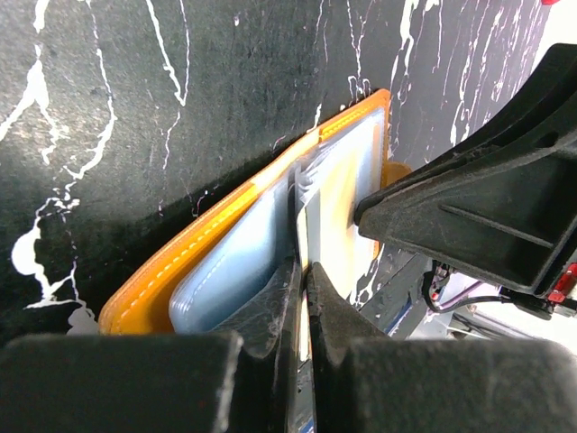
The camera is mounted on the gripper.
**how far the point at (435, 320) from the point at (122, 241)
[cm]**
57.4 cm.

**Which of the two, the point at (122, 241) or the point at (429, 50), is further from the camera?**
The point at (429, 50).

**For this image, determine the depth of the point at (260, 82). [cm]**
11.7 cm.

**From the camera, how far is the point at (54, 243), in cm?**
8.3 cm.

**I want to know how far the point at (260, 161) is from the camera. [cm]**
12.8 cm.

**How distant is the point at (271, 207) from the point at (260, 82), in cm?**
3.8 cm.

